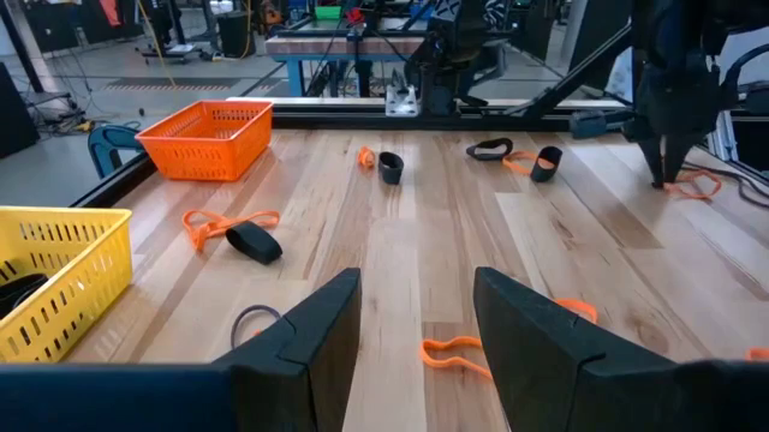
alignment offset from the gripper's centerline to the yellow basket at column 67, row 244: 25.7 cm left; 6.4 cm down.
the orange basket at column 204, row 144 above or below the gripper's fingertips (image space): Above.
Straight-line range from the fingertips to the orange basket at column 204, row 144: 39.3 cm.
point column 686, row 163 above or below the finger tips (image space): Above.
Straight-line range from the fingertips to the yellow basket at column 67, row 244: 31.8 cm.
